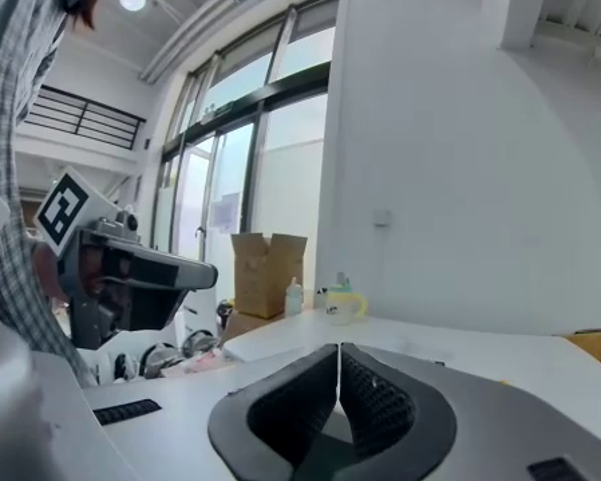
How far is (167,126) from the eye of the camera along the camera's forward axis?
3.631 m

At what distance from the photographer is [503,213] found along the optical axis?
65.2 cm

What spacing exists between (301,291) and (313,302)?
189 mm

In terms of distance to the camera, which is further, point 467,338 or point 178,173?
point 178,173

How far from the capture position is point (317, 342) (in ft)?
2.116

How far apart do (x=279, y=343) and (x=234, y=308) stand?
1.894ft

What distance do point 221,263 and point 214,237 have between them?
322 mm

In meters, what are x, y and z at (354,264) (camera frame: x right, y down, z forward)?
(0.289, 0.131, 1.063)

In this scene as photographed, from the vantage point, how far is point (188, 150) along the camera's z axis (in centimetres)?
299.7

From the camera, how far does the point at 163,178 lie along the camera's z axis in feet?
11.627

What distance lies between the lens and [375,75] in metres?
1.055

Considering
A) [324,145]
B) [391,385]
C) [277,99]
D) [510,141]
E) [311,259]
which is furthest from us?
[277,99]

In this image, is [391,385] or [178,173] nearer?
[391,385]

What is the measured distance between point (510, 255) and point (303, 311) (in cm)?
105.9

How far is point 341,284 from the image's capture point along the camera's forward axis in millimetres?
833

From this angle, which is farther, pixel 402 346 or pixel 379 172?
pixel 379 172

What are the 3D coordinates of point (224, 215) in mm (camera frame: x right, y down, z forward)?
(-855, -284, 2242)

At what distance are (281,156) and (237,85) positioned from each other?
1.676m

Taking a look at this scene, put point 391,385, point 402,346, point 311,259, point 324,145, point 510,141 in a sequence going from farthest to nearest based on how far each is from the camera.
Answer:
point 311,259
point 324,145
point 510,141
point 402,346
point 391,385

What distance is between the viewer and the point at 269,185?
193.7cm

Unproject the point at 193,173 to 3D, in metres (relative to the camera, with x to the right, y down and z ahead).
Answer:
(-1.629, -1.001, 2.891)

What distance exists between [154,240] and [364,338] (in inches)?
158.85

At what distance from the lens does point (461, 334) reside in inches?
23.66
